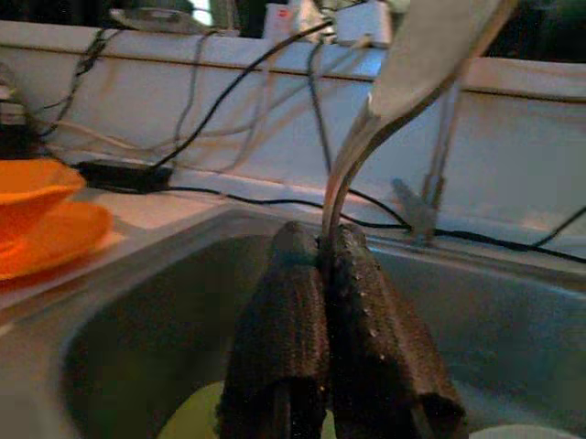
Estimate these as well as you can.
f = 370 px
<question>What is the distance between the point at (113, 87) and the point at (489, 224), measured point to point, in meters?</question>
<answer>about 0.602 meters</answer>
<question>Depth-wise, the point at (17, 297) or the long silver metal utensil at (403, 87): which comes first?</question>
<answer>the long silver metal utensil at (403, 87)</answer>
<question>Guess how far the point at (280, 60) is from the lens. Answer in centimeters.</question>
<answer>about 49.0 centimeters</answer>
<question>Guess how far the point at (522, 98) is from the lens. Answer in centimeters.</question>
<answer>about 44.0 centimeters</answer>
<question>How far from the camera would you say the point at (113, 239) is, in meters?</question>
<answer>about 0.366 meters</answer>
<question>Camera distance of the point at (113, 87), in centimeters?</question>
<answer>about 58.8 centimeters</answer>
